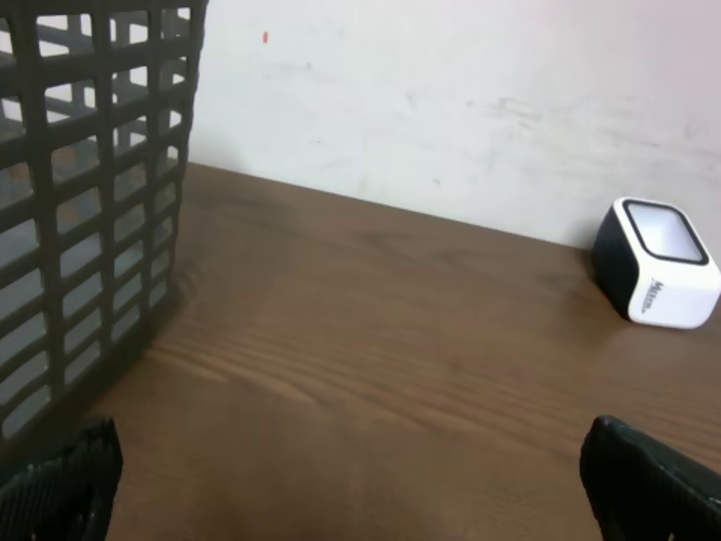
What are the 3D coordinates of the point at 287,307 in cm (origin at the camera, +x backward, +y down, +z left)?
(-40.7, 3.1, 6.1)

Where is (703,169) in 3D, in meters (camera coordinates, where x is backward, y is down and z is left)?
(-0.554, -0.114, -0.385)

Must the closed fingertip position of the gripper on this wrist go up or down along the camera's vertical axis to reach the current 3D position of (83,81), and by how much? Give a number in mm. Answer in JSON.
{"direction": "up", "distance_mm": 105}

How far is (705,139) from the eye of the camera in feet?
1.77

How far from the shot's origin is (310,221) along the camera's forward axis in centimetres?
54.7

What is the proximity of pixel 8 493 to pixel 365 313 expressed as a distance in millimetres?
356

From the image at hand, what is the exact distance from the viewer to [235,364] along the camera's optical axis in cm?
34.0

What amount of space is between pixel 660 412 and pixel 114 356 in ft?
1.31

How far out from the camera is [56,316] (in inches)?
8.35

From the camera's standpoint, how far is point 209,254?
1.485 feet

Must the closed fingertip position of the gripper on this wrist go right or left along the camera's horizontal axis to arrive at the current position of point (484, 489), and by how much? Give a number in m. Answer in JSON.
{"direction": "right", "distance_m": 0.077}

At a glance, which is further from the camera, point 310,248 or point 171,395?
point 310,248

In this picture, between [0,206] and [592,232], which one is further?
[592,232]

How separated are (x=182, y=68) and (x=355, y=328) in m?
0.23

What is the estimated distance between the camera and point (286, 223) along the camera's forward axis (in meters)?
0.53

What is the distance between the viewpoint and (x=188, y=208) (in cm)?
52.4

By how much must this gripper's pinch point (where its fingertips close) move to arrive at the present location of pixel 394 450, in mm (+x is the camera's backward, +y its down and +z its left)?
(-209, 78, -24)

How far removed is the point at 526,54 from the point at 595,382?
0.34 metres

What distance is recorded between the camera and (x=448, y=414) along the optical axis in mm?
338

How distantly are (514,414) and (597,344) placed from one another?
0.14 m

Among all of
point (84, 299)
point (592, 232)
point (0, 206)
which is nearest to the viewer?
point (0, 206)

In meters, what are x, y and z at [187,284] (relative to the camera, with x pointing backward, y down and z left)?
(-0.408, 0.012, 0.147)

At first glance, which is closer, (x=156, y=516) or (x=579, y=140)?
(x=156, y=516)

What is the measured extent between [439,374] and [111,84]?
28.4 cm

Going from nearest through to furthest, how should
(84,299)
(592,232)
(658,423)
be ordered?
(84,299) < (658,423) < (592,232)

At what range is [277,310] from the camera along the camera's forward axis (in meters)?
0.40

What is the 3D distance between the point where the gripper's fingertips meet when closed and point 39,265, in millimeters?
160
